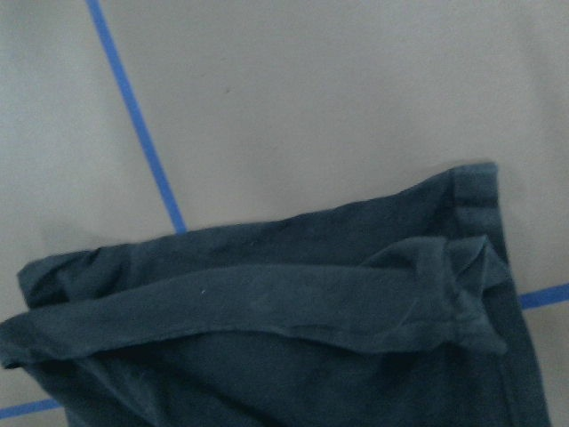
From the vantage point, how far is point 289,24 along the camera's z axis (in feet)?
0.856

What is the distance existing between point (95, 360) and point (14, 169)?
0.174 metres

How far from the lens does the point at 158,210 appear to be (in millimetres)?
305

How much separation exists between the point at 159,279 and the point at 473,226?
0.212 m

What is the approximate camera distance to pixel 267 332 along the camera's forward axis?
0.276m

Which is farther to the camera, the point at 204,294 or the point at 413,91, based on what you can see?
the point at 204,294

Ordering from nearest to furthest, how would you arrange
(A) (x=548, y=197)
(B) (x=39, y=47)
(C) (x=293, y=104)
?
(A) (x=548, y=197) < (C) (x=293, y=104) < (B) (x=39, y=47)

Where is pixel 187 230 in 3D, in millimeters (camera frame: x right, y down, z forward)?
(-72, 14, 299)

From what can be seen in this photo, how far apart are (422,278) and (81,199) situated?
0.260 m

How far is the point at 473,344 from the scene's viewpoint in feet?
0.796

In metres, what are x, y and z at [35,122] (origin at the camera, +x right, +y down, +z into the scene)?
(-0.200, -0.072, 0.328)

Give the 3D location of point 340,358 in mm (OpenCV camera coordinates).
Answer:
(35, 94, 266)

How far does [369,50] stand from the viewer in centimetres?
24.9

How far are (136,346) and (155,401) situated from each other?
4.0cm

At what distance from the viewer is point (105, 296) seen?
1.000 ft

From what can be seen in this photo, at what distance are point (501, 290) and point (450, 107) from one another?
4.39 inches

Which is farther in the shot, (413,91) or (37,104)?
(37,104)

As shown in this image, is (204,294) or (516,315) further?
(204,294)

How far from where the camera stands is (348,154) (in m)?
0.260

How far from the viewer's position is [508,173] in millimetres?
234

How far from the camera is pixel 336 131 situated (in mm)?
261

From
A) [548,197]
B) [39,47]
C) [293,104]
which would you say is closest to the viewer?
[548,197]

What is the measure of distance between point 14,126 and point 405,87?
0.306m
